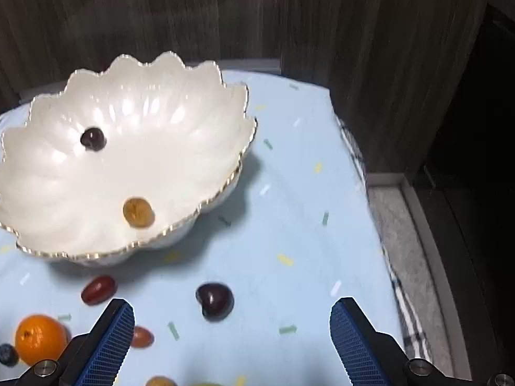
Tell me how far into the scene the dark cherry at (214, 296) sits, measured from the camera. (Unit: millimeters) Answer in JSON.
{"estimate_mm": 239}
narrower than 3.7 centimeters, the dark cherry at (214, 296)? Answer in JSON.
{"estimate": true}
